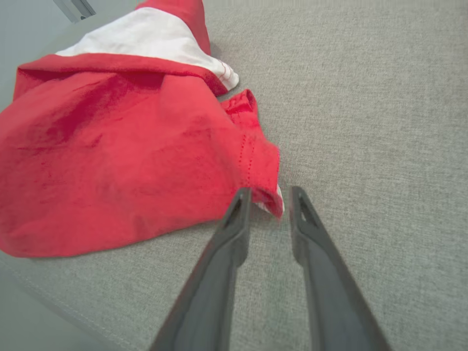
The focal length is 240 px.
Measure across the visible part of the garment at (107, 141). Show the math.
Real size: about 17.0 cm
Endpoints: (87, 34), (127, 244)
Size in pixels = sqrt((127 - 87)^2 + (244 - 34)^2) = 214 px
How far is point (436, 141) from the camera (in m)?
0.146
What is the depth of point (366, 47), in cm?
20.0
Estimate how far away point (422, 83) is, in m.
0.168
